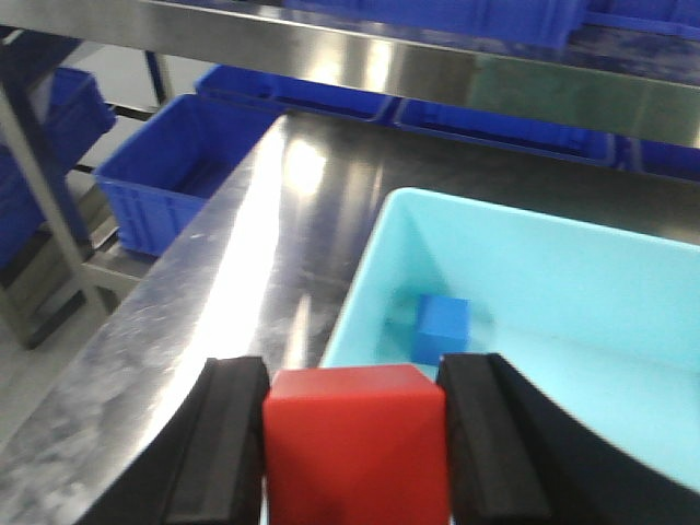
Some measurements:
Q1. Now find how far the point at (232, 435) is from the point at (98, 397). (Unit: centimetres)
A1. 30.8 centimeters.

Q2. Which one is closer to the lens, the point at (232, 435) or the point at (124, 360), in this image?
A2. The point at (232, 435).

Q3. how far away is the point at (528, 54) from the camera in this shot
(Unit: centimetres)
A3. 51.2 centimeters.

Q4. Distance from camera to the point at (641, 113) minus distance to the point at (98, 397): what is it? (Unit: centimetres)
A4. 14.9 centimeters.

